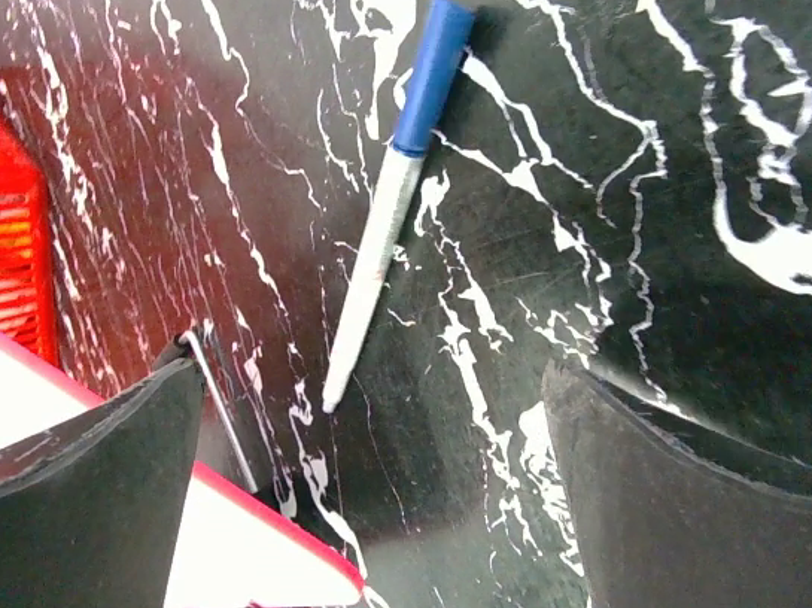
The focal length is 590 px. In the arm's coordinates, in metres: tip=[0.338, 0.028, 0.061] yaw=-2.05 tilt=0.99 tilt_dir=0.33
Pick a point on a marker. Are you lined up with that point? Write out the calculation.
Marker: pixel (450, 21)
Going straight down, the gripper lands at: (491, 335)
Offset right in the picture ≈ -0.007 m
Offset up in the picture ≈ 0.089 m
Picture right, in the arm's axes = (cos(yaw), sin(yaw)) = (cos(-2.05), sin(-2.05)) = (-0.461, -0.887)
Picture up, in the arm's axes = (-sin(yaw), cos(yaw)) = (0.887, -0.461)
Move = offset right × picture right + offset up × picture up = -0.007 × (-0.461, -0.887) + 0.089 × (0.887, -0.461) = (0.082, -0.035) m
Target = tip + move = (0.338, 0.028) + (0.082, -0.035) = (0.420, -0.007) m
Distance to move = √(0.082² + (-0.035)²) = 0.089 m
Lined up (within 0.02 m)? 0.089 ≥ 0.02, so no
